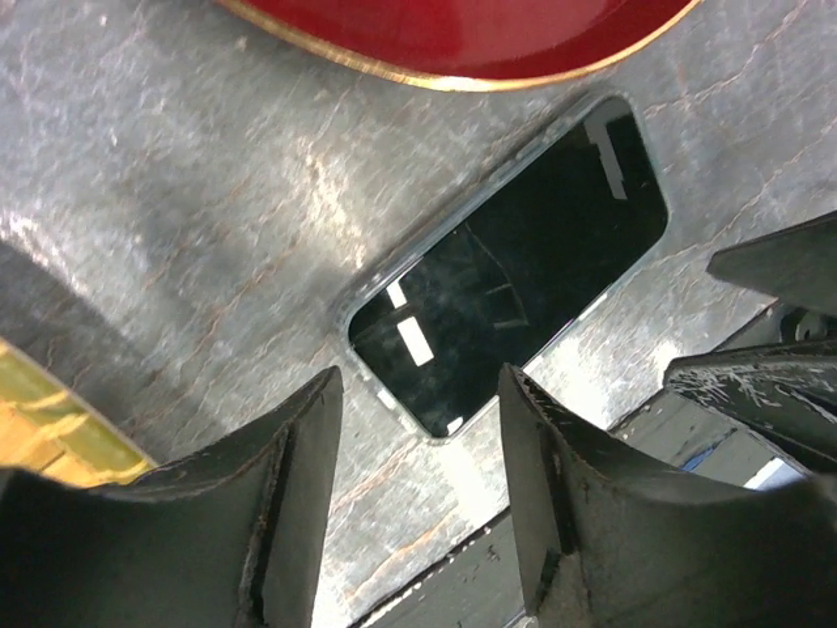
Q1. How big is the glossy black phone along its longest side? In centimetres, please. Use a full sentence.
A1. The object referred to as the glossy black phone is roughly 14.4cm long.

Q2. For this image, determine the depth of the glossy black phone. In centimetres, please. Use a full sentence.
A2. From where the picture was taken, the glossy black phone is about 19.9cm away.

